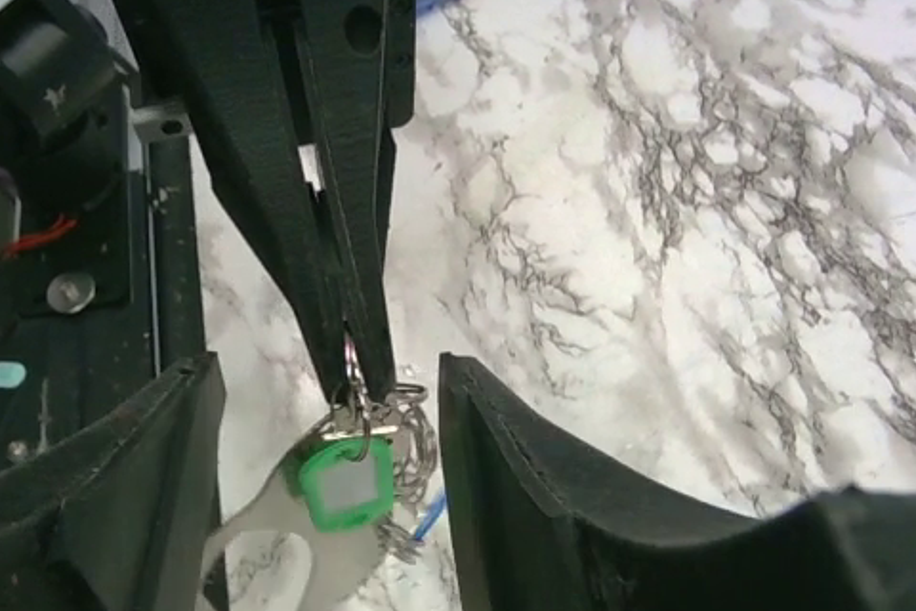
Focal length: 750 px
In a straight line, how far is the green key tag @ [348, 487] from the fingertips?
A) 2.3 inches B) 3.4 inches C) 5.1 inches D) 1.6 inches
Answer: D
